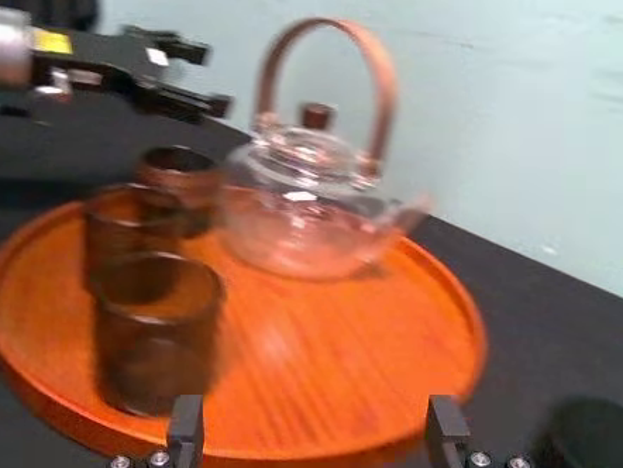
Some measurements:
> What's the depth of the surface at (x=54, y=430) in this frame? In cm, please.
I'd estimate 26.0 cm.
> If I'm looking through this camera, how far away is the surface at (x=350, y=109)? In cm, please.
67.6 cm from the camera.
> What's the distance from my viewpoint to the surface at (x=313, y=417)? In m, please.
The camera is 0.294 m from the surface at (x=313, y=417).
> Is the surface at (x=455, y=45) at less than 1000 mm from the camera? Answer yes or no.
Yes.
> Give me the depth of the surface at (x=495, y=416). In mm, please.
The camera is 324 mm from the surface at (x=495, y=416).
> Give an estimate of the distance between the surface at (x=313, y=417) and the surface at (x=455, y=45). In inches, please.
Somewhere around 16.9 in.
